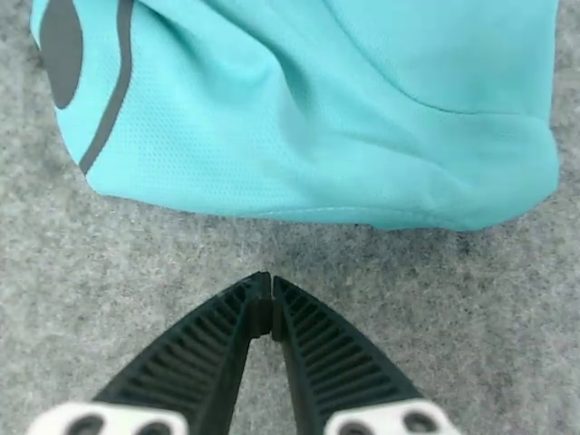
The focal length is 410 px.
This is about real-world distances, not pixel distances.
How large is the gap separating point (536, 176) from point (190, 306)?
11.4 centimetres

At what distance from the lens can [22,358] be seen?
0.445ft

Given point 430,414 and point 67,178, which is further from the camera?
point 67,178

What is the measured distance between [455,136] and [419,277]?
0.049 m

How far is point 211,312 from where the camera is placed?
10.7 cm

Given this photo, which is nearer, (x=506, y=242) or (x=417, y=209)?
(x=417, y=209)

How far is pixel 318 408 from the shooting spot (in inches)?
3.06

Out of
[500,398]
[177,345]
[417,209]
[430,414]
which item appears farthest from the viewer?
[500,398]

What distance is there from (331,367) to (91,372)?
0.296ft

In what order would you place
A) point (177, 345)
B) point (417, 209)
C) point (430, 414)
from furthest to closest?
point (417, 209) > point (177, 345) > point (430, 414)

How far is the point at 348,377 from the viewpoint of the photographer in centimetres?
8.6

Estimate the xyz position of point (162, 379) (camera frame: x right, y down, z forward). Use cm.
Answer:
(-2.8, 3.3, 8.3)

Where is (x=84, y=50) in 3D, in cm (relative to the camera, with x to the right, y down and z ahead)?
(-6.1, -4.8, 11.7)

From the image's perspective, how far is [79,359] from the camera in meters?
0.136

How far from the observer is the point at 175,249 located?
14.0cm

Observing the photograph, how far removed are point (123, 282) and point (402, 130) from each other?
10.3 centimetres

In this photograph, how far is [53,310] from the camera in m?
0.137

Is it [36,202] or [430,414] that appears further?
[36,202]

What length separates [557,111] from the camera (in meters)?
0.146

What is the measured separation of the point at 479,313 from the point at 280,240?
0.072 meters

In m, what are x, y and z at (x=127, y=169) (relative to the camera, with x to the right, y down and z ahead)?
(-0.049, -0.014, 0.117)

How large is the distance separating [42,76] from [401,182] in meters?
0.132

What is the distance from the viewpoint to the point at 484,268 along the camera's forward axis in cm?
14.0
